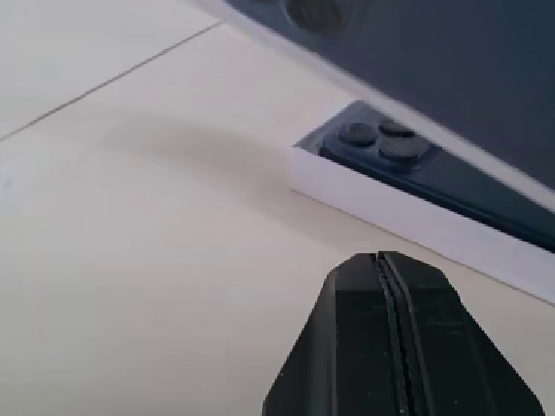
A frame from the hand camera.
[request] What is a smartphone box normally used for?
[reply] It is normally used to package and protect a phone for sale or storage.
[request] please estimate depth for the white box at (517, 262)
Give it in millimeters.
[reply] around 199 millimetres
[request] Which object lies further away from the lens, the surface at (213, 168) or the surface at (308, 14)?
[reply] the surface at (213, 168)
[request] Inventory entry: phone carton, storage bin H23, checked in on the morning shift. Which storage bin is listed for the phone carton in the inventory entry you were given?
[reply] Bin H23
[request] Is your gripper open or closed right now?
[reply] Your gripper is closed, with its black fingers together.
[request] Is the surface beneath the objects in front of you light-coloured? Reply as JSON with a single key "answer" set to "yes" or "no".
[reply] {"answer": "yes"}
